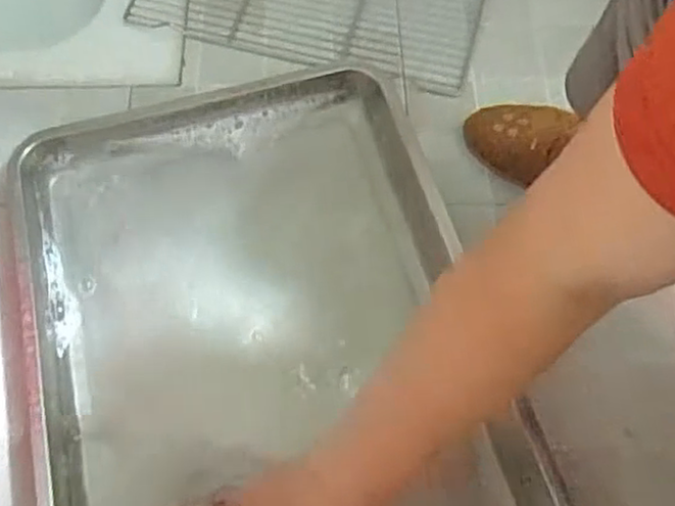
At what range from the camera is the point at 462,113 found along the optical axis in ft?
2.453

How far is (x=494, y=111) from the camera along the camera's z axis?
721 millimetres

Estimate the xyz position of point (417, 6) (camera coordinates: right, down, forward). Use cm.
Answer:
(9.0, -28.2, 79.8)

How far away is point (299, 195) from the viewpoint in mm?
686

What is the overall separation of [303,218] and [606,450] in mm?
319

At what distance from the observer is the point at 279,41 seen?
77.5 cm

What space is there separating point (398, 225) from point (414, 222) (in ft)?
0.048

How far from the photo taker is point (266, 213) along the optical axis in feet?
2.220

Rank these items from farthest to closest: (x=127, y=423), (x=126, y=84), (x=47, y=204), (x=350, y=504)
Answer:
1. (x=126, y=84)
2. (x=47, y=204)
3. (x=127, y=423)
4. (x=350, y=504)

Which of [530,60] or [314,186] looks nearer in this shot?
[314,186]

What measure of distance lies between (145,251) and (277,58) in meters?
0.272

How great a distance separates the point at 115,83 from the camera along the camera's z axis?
2.481ft

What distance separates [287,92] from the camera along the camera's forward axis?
0.703 m

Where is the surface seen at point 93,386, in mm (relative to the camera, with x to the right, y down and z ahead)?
(-209, 114, 590)

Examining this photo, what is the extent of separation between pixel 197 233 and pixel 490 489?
1.080ft

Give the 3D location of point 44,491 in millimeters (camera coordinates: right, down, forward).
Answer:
(-231, 187, 546)

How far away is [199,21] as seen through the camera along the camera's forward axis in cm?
77.7

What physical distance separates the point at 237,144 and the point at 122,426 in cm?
29.2

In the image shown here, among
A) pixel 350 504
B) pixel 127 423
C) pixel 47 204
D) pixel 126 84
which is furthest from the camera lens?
pixel 126 84

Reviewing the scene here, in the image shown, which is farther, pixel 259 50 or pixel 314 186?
pixel 259 50

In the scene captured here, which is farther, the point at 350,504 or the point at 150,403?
the point at 150,403

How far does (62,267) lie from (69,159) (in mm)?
113

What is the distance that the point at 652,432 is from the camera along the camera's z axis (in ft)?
2.060
